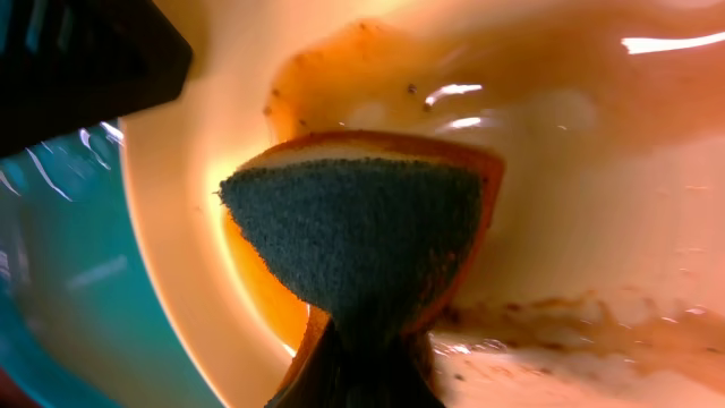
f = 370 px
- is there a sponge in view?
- Yes, there is.
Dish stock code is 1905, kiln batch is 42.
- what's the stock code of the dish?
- It's 1905.
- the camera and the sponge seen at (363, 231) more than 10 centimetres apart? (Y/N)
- N
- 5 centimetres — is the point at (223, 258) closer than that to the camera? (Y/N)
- N
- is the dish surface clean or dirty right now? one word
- Dirty
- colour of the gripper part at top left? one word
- Black
